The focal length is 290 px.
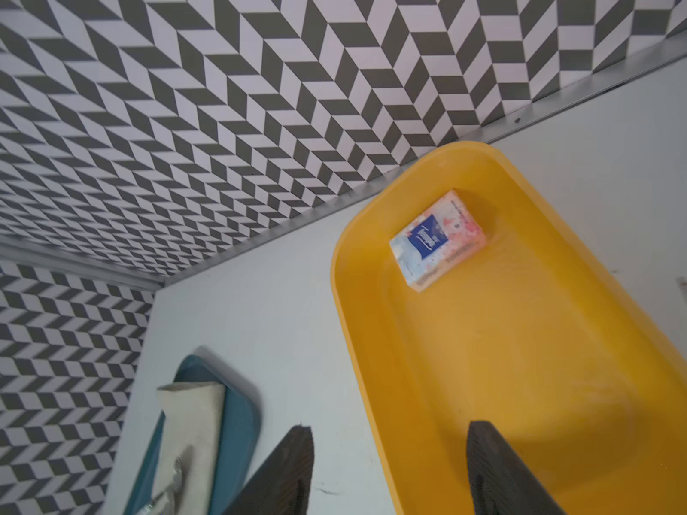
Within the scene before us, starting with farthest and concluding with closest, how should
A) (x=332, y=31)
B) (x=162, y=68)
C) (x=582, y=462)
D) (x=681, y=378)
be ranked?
(x=162, y=68), (x=332, y=31), (x=582, y=462), (x=681, y=378)

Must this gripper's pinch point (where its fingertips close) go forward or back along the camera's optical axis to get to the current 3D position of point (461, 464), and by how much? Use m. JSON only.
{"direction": "back", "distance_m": 0.022}

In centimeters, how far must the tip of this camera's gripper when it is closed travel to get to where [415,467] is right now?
12.7

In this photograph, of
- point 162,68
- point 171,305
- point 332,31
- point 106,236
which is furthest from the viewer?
point 171,305

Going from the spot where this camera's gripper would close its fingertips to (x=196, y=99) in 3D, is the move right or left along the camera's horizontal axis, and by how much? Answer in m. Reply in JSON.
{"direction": "left", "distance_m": 0.137}

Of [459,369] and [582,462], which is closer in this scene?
[582,462]

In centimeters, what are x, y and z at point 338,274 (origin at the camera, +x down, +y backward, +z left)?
(1.4, -25.6, 0.3)

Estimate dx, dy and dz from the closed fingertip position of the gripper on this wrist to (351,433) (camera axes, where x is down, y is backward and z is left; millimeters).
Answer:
(98, -170, 2)

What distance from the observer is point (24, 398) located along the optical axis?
53.8 cm

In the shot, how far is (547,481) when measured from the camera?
0.557 feet

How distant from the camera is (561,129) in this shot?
244 millimetres

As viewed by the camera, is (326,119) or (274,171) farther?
(274,171)

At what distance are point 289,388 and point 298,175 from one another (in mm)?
229

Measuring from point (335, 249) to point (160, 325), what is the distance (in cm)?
47.6

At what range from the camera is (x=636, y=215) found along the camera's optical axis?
19.2 cm

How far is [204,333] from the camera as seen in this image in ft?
1.520

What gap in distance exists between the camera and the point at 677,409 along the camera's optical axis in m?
0.132

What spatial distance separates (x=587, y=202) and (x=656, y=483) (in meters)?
0.169

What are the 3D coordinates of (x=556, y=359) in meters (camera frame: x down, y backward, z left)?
(0.065, -0.186, -0.145)

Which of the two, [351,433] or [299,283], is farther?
[299,283]

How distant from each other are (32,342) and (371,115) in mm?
716

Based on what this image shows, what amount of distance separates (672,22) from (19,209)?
0.722 meters

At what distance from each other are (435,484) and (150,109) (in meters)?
0.361

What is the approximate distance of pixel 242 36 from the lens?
21.5 cm

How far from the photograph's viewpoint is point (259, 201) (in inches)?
15.45

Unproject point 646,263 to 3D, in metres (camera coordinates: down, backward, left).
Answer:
(0.003, -0.180, -0.202)

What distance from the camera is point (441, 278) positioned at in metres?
0.252
